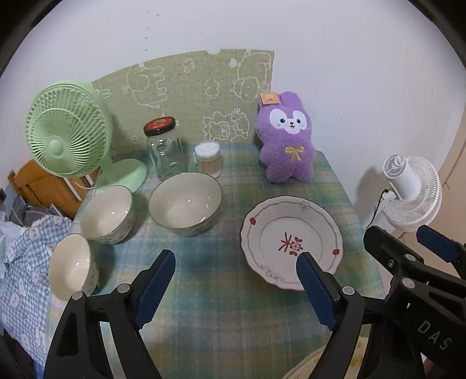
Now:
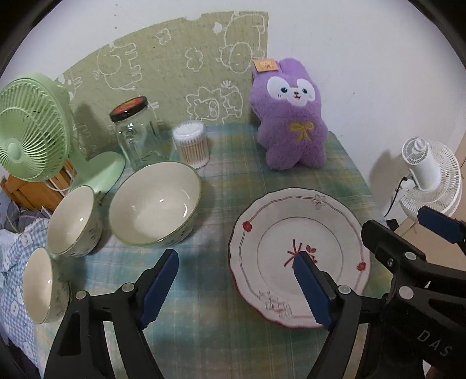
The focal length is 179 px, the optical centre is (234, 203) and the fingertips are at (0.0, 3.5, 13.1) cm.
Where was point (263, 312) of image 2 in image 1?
[264, 277]
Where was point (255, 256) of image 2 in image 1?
[258, 241]
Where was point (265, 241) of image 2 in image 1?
[265, 232]
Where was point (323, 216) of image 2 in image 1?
[307, 217]
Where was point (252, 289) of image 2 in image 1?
[257, 262]
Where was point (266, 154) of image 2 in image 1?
[266, 170]
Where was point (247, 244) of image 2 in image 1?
[253, 233]
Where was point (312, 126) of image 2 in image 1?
[302, 149]
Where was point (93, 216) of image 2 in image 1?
[131, 210]
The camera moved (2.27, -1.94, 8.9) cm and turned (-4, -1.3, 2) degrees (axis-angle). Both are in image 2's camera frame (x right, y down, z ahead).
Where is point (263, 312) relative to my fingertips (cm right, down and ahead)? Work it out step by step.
Same point in image 1: (264, 277)
Lens distortion: too large to triangulate
Estimated depth: about 14.9 cm
Right of the camera: about 2.8 cm
Down from the camera: about 10.5 cm
Offset = (right, down, depth) - fingertips = (2.8, 10.5, 14.9) - (0.0, 3.5, 13.1) = (2.8, 7.0, 1.8) cm
If I closed now, would that point be between the fingertips? no
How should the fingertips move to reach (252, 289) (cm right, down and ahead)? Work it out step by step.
Same point in image 1: (257, 262)
Lens distortion: too large to triangulate
Estimated depth: about 16.7 cm
Right of the camera: about 1.8 cm
Down from the camera: about 8.7 cm
Offset = (right, down, depth) - fingertips = (1.8, 8.7, 16.7) - (0.0, 3.5, 13.1) = (1.8, 5.2, 3.6) cm
If I closed now, would that point be between the fingertips? no
